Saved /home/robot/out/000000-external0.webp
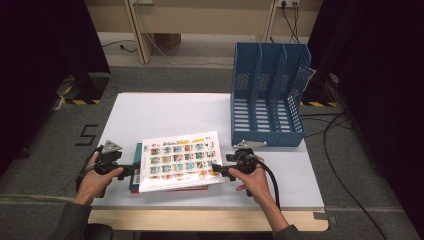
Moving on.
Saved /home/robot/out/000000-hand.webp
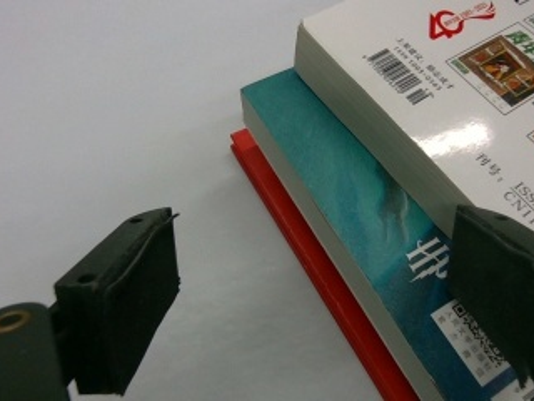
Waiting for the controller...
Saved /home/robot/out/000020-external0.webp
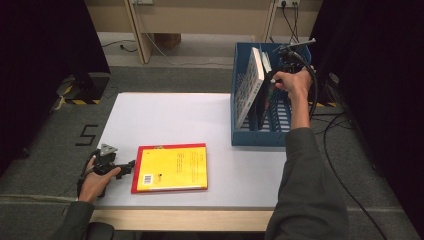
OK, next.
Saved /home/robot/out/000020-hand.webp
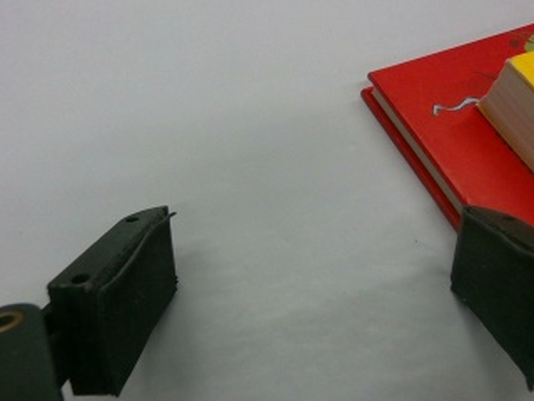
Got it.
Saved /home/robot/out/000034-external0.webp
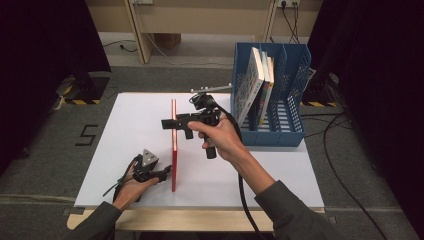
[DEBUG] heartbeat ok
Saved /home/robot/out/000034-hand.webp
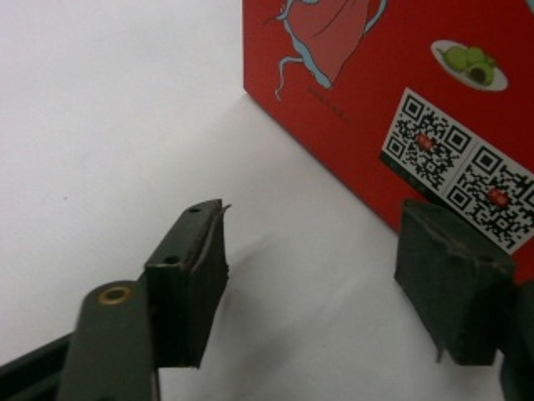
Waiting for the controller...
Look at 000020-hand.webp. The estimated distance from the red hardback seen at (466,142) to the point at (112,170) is 114 mm.
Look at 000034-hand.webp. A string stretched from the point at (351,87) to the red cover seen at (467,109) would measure 31 mm.
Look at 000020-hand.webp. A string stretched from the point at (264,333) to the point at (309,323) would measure 12 mm.
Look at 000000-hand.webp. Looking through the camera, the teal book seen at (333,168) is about 118 mm away.
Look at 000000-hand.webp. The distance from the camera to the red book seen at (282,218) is 149 mm.
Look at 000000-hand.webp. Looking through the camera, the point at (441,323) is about 94 mm away.
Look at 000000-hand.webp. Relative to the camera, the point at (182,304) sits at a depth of 144 mm.
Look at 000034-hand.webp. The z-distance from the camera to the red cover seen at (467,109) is 69 mm.
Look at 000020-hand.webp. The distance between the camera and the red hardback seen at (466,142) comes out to 108 mm.
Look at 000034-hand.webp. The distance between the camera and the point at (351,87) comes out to 91 mm.
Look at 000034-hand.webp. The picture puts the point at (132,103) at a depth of 160 mm.
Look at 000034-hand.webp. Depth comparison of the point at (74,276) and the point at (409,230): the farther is the point at (74,276).
